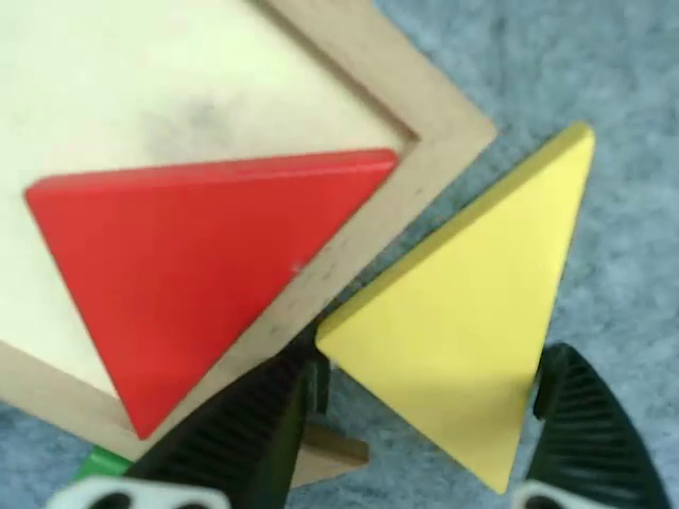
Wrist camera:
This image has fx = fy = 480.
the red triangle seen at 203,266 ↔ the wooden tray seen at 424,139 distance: 0.050 m.
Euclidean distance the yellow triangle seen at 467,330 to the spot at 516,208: 0.029 m.
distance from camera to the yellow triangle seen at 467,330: 0.101 m.
